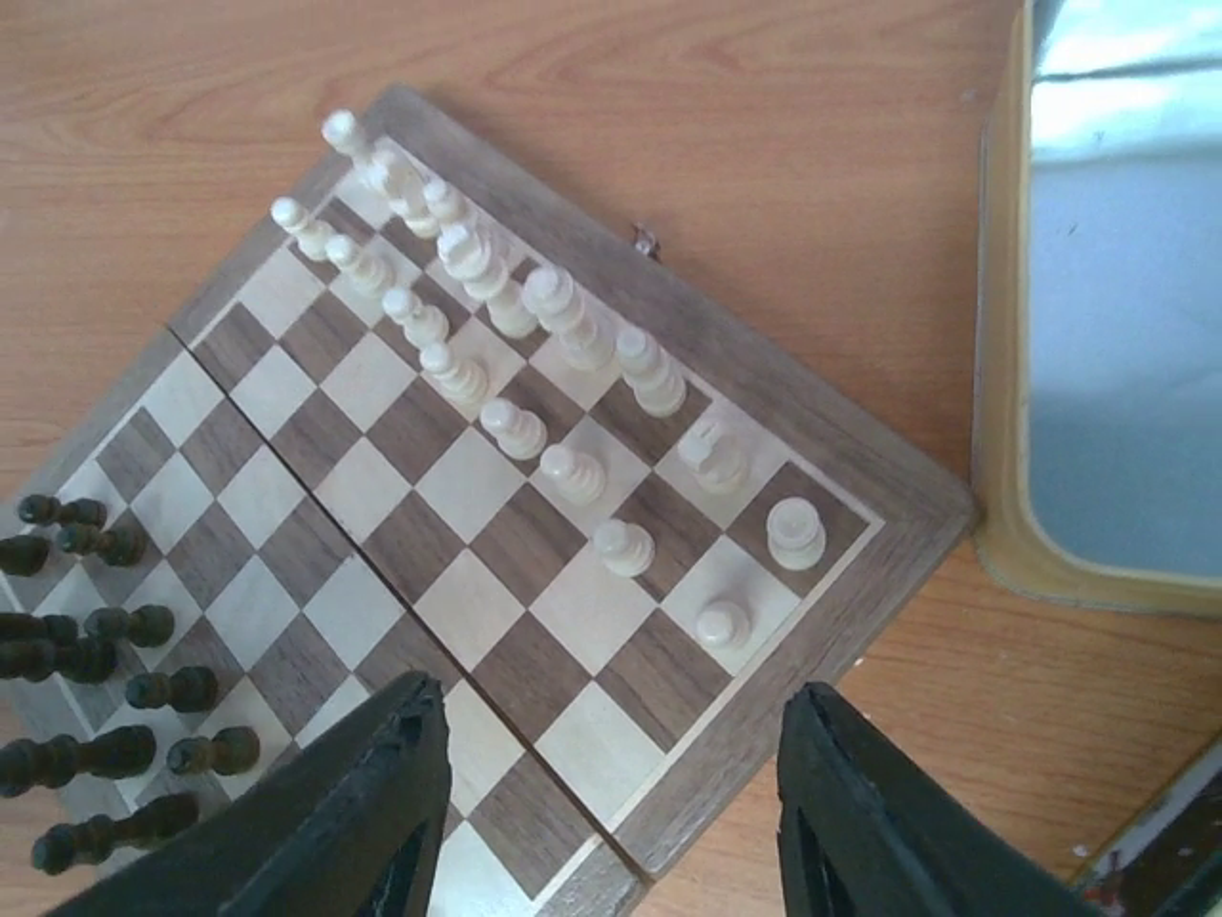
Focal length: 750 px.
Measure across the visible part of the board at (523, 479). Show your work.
True span ~ 20.7 cm
Edge pixels: (285, 748), (693, 288)
Span in pixels = sqrt((693 - 285)**2 + (748 - 288)**2) = 615 px
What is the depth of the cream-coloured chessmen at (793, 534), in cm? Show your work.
True span ~ 1.4 cm
Edge pixels: (769, 543), (821, 525)
Span in pixels = sqrt((821 - 769)**2 + (543 - 525)**2) = 55 px
Distance = focal length * true span / span in pixels = 750 * 1.4 / 55 = 19.1 cm
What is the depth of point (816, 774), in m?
0.077
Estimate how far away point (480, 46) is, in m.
0.345
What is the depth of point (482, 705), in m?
0.234
